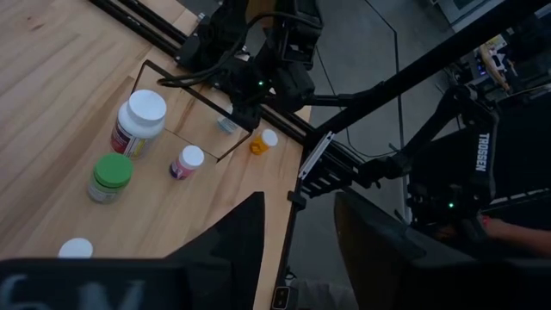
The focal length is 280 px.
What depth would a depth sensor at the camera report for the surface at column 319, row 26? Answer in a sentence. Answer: It's roughly 45.2 centimetres from the lens.
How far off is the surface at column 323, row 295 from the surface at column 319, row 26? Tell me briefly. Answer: Straight line: 114.8 centimetres.
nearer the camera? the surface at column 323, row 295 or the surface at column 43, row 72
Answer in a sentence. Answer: The closer one is the surface at column 43, row 72.
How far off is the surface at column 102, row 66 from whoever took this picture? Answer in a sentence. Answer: I'd say 56.7 centimetres.
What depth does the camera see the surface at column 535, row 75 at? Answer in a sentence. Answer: The surface at column 535, row 75 sits about 430.5 centimetres away.
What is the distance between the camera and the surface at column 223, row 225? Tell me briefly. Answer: Close to 7.5 centimetres.
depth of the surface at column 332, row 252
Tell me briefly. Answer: 193.6 centimetres.
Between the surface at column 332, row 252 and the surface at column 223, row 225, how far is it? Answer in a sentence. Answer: I'd say 200.9 centimetres.
